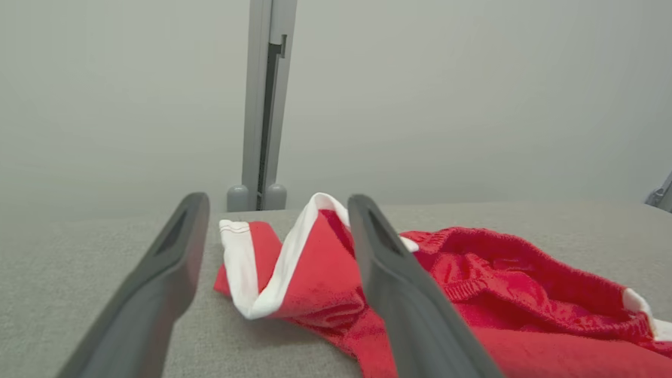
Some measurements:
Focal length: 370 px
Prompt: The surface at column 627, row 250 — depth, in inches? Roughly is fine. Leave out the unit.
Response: 17

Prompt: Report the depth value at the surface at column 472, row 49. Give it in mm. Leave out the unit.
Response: 659

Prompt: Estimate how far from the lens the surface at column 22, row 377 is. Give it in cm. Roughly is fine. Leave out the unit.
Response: 18

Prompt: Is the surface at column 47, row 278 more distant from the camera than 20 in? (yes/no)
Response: no

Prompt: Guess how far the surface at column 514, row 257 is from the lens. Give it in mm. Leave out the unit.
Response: 303

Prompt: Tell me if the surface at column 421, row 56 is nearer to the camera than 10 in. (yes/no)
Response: no

